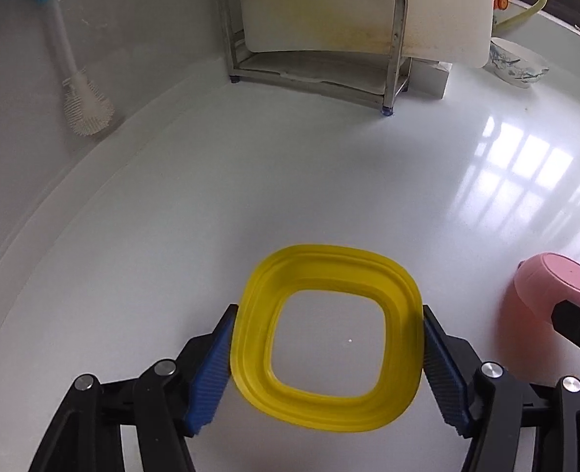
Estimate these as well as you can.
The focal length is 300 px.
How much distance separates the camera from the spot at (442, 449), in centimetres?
Approximately 11.4 cm
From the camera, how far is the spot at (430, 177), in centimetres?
Approximately 22.9 cm
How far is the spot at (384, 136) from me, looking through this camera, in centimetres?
Approximately 26.4 cm
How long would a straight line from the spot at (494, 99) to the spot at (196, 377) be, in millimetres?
Approximately 451 mm
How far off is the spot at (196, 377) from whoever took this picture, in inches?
Approximately 2.9 in
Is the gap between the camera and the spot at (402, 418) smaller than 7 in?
Yes
